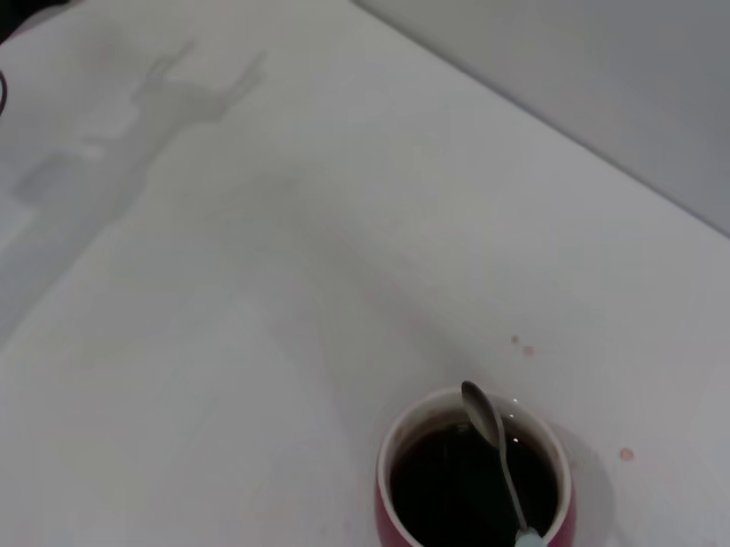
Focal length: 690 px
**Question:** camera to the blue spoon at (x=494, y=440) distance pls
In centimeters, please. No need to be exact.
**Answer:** Estimated at 30 cm.

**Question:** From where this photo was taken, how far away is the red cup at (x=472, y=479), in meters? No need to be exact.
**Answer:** I'd say 0.32 m.

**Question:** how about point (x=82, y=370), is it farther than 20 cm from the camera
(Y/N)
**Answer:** Y

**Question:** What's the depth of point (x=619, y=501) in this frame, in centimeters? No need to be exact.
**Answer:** About 35 cm from the camera.

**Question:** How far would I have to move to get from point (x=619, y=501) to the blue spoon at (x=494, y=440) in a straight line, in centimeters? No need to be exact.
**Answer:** Somewhere around 10 cm.

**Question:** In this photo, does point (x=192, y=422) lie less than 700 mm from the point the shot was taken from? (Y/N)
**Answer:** Y

